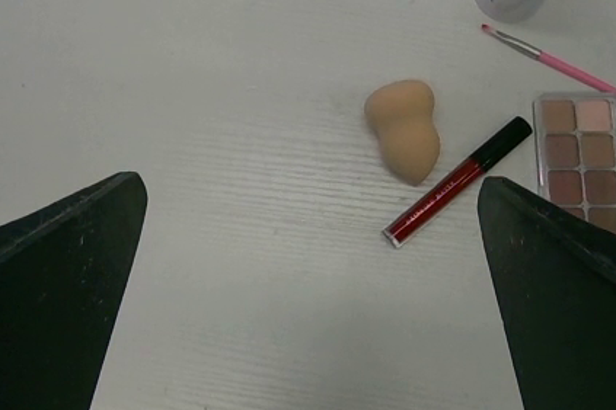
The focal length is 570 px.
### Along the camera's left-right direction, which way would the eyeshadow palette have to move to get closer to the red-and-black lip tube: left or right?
Left

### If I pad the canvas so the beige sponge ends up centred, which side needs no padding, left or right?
Left

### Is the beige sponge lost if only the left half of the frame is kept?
Yes

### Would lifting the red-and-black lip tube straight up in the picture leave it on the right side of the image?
Yes

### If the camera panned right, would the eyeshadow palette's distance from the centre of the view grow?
No

